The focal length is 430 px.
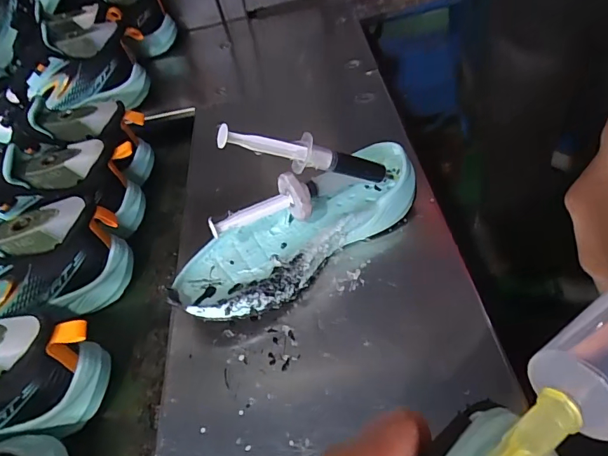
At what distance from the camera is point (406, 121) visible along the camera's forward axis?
1.391m

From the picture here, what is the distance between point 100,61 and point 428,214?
451mm

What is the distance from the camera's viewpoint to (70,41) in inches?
20.88

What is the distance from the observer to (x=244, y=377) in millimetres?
303

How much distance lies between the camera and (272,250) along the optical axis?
14.00 inches

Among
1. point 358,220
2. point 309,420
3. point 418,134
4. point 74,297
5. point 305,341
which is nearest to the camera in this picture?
point 309,420

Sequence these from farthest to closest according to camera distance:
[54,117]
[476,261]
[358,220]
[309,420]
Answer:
1. [476,261]
2. [54,117]
3. [358,220]
4. [309,420]

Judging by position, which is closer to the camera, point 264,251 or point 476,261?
point 264,251

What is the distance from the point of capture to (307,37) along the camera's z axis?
28.30 inches

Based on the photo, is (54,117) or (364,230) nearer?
(364,230)

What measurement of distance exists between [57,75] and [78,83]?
2.7 cm

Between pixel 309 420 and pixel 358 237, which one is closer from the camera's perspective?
pixel 309 420

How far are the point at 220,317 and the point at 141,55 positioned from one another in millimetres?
538

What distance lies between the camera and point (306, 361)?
304mm

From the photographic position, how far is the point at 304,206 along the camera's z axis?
1.089 ft

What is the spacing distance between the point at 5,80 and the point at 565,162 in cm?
117.7

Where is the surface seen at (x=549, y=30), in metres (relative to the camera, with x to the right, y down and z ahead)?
(0.358, -0.288, 0.622)

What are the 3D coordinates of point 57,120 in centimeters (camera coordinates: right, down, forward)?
(-26.1, -11.3, 45.6)

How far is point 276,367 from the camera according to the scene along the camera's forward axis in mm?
303

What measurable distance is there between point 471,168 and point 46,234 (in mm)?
1216

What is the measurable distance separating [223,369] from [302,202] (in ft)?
0.448

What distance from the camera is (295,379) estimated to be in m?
0.297

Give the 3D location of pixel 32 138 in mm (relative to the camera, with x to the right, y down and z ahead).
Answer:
(-287, -94, 457)
